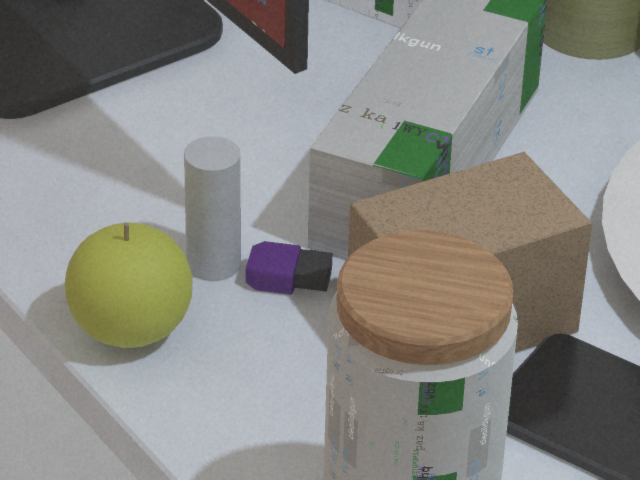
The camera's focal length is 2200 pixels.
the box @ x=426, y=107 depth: 118.7 centimetres
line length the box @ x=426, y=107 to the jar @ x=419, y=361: 28.5 centimetres
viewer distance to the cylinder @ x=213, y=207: 114.7 centimetres
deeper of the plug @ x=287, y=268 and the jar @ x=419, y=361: The plug
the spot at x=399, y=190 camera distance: 112.2 centimetres
